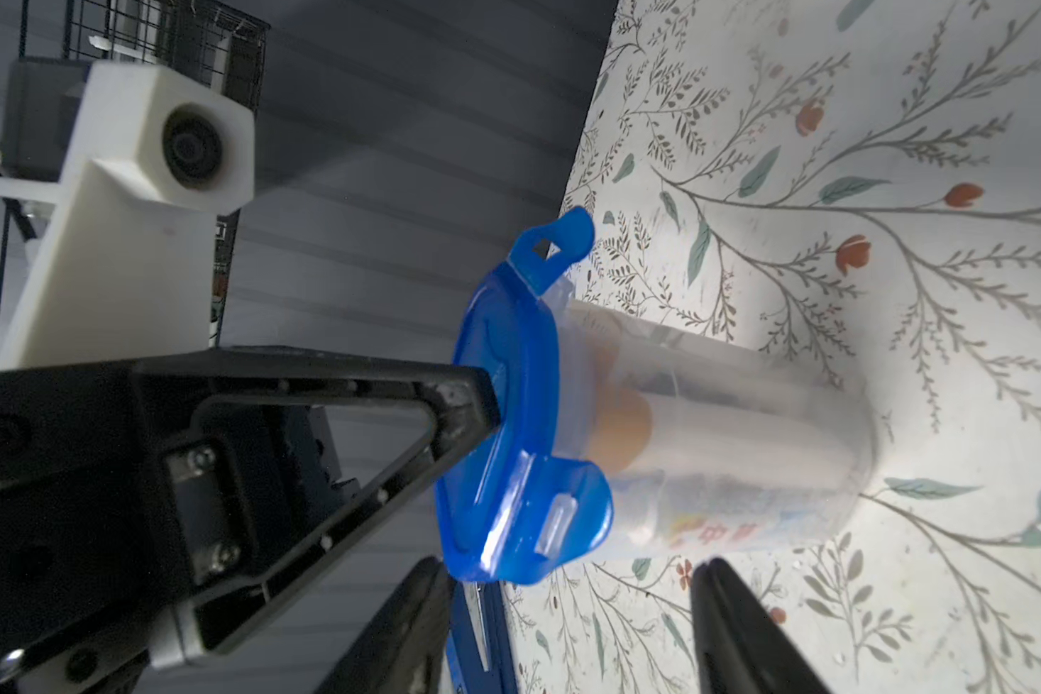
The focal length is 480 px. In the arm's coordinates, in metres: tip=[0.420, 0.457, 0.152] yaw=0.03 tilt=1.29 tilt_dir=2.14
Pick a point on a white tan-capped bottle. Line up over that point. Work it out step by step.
White tan-capped bottle: pixel (624, 425)
Spot straight below the gripper: (944, 593)
Offset right in the picture ≈ -0.006 m
Offset up in the picture ≈ 0.035 m
Picture right, in the arm's axes = (cos(yaw), sin(yaw)) = (cos(0.03), sin(0.03)) = (1.000, 0.030)
Picture up, in the arm's axes = (-sin(yaw), cos(yaw)) = (-0.030, 1.000)
Move = offset right × picture right + offset up × picture up = -0.006 × (1.000, 0.030) + 0.035 × (-0.030, 1.000) = (-0.007, 0.035) m
New position = tip + move = (0.420, 0.457) + (-0.007, 0.035) = (0.413, 0.492) m
Length of the move = √((-0.007)² + 0.035²) = 0.036 m
Lined up before the move (within 0.02 m)? 0.036 ≥ 0.02, so no
